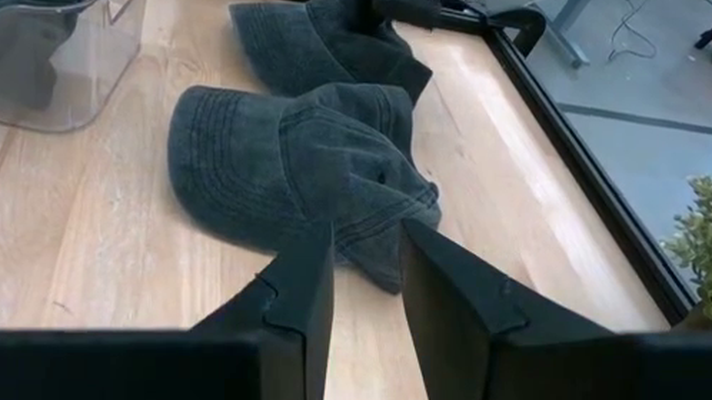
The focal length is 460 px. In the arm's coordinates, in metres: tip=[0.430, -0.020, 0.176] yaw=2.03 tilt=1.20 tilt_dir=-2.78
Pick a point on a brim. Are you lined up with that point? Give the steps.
Brim: pixel (295, 65)
Where the gripper would land if lowered straight down: below the image
Offset right in the image ≈ 0.001 m
Offset up in the image ≈ 0.293 m
Image right, in the arm's axes = (cos(yaw), sin(yaw)) = (cos(2.03), sin(2.03)) = (-0.443, 0.896)
Image up, in the arm's axes = (-sin(yaw), cos(yaw)) = (-0.896, -0.443)
Move = offset right * image right + offset up * image up = 0.001 * (-0.443, 0.896) + 0.293 * (-0.896, -0.443) = (-0.263, -0.129) m
New position = tip + move = (0.430, -0.020) + (-0.263, -0.129) = (0.167, -0.149) m
Distance to move = sqrt((-0.263)^2 + (-0.129)^2) = 0.293 m
Lined up (within 0.02 m)? 0.293 >= 0.02, so no
